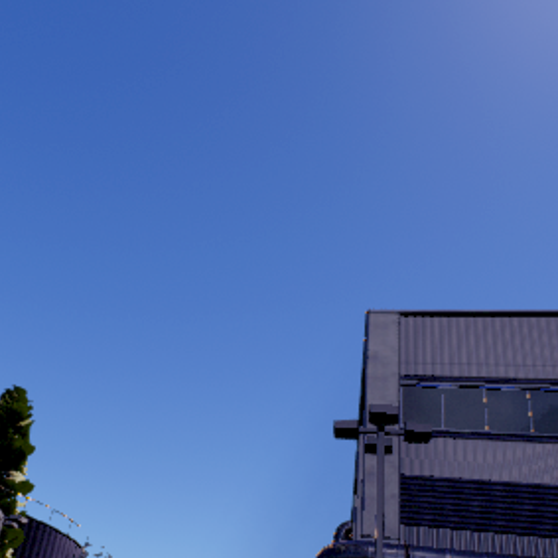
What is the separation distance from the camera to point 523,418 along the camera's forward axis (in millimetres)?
18980

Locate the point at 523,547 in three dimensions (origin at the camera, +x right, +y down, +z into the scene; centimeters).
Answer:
(617, 702, 1645)

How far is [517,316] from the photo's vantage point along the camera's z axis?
21.1 meters

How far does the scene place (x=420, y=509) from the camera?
56.5ft

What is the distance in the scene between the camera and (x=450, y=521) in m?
17.0

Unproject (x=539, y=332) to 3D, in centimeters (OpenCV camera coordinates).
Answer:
(761, 191, 2070)

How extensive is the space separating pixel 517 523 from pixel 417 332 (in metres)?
6.51

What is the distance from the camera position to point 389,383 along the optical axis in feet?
64.4

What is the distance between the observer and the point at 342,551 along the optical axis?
15.3m

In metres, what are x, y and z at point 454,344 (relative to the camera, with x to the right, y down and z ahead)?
(5.21, 2.27, 20.65)

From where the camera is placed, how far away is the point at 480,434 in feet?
61.0

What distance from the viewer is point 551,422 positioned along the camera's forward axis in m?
18.8

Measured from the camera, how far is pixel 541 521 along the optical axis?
55.4 feet
